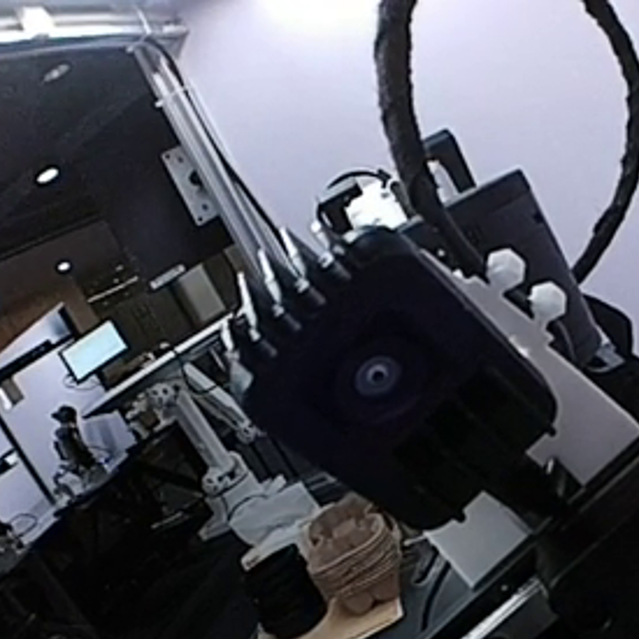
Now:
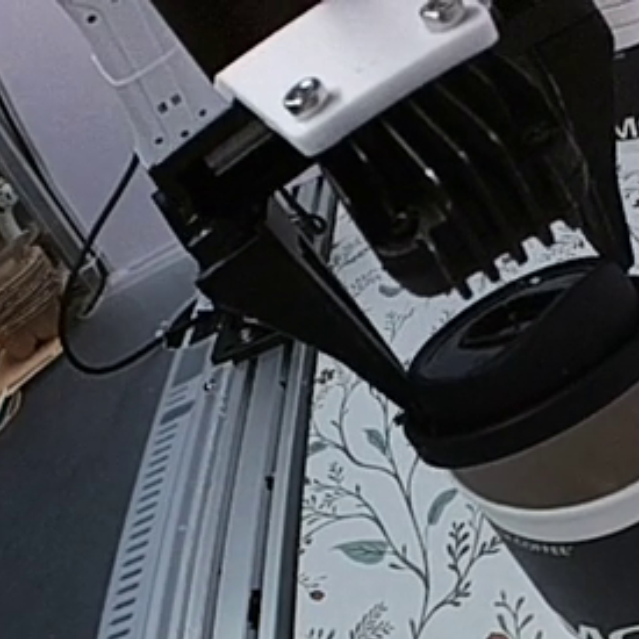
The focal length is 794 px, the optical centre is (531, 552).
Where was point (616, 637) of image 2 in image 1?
out of view
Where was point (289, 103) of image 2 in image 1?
moved
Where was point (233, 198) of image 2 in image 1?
moved
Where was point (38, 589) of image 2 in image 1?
out of view
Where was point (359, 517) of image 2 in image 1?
out of view
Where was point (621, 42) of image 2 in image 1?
out of view
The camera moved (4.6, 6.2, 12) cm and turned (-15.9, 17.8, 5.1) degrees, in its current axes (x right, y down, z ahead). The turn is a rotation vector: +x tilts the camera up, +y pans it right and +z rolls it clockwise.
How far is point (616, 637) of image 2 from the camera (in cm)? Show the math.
Match in image 1: out of view, so can't triangulate
Depth ≈ 29.4 cm
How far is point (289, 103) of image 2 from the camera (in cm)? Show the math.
Match in image 1: it moved, so can't triangulate
Depth ≈ 10.4 cm
